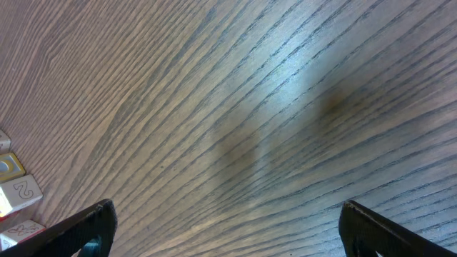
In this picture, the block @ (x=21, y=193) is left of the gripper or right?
left

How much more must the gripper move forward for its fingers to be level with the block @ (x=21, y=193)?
12.5cm

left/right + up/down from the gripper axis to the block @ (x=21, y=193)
left 22.4cm, then down 9.8cm

